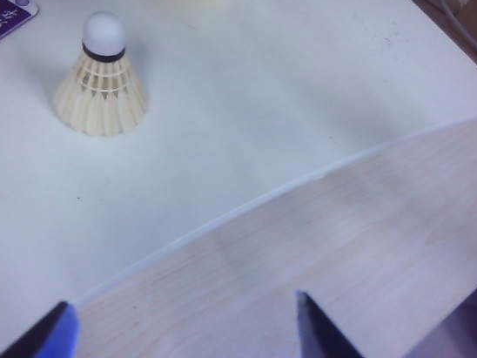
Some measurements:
With respect to the fingers, the white slab at (x=274, y=87) is located on the right.
The remaining forward travel before the fingers are even with the white slab at (x=274, y=87) is 28 centimeters.
